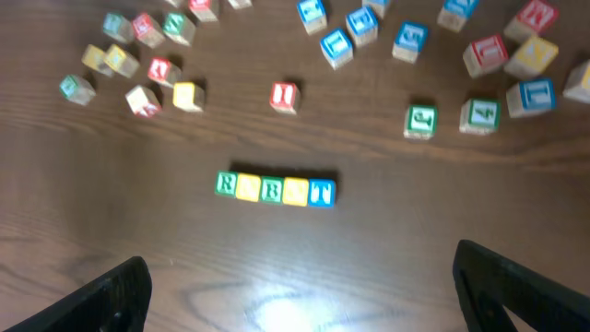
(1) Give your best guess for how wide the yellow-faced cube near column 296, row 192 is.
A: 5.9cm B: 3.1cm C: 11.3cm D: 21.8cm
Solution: B
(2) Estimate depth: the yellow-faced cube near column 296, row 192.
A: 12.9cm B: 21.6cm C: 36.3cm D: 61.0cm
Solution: C
